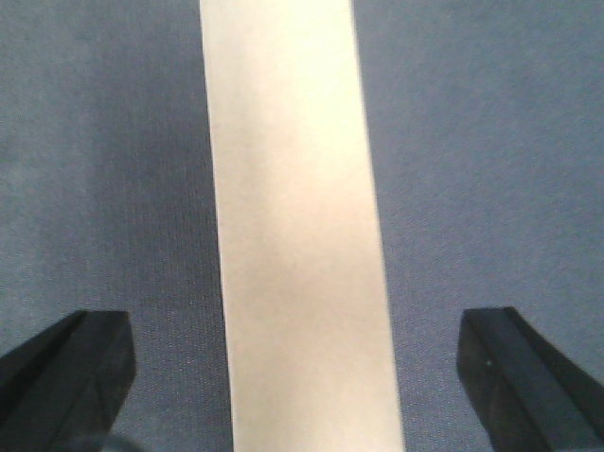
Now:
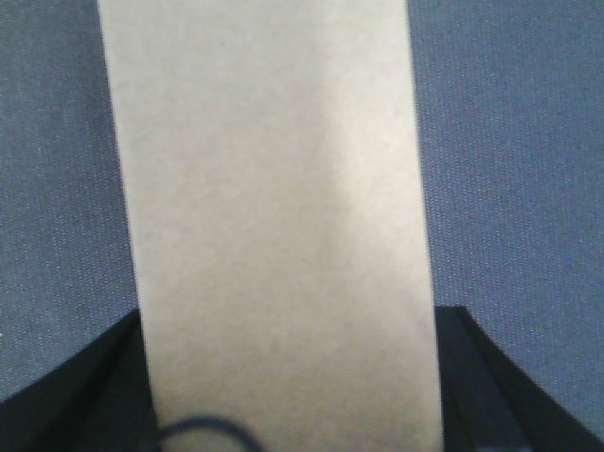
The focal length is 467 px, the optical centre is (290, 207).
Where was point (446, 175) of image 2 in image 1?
[398, 207]
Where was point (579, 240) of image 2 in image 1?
[500, 260]
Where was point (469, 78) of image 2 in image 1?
[412, 137]
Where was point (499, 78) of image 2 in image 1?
[434, 138]
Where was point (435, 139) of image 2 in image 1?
[389, 180]
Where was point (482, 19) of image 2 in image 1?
[420, 96]
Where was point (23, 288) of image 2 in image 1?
[61, 289]
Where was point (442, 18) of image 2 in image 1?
[392, 95]
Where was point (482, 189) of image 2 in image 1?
[425, 219]
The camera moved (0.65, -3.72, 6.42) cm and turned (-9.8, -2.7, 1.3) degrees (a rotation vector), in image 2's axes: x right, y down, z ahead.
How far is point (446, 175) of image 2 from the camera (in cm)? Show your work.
Same point in image 1: (398, 207)
Lens distortion: small
Corrected for the turn = (398, 207) rotated by (9.8, 2.7, -1.3) degrees = (422, 123)
Disparity in y = 123 - 175 = -52 px
Pixels from centre = 123 - 207 = -84 px
Depth = (focal length * move down - pixels from centre * move ahead) / disparity = (467 * (-3.72) - (-84) * 6.42) / (-52) = (-1737.24 - (-539.28)) / (-52) = -1197.96 / (-52) = 23.0 cm
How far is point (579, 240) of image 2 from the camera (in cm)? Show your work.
Same point in image 1: (500, 260)
Lens distortion: small
Corrected for the turn = (500, 260) rotated by (9.8, 2.7, -1.3) degrees = (526, 175)
Disparity in y = 175 - 240 = -65 px
Pixels from centre = 175 - 207 = -32 px
Depth = (focal length * move down - pixels from centre * move ahead) / disparity = (467 * (-3.72) - (-32) * 6.42) / (-65) = (-1737.24 - (-205.44)) / (-65) = -1531.8 / (-65) = 23.6 cm
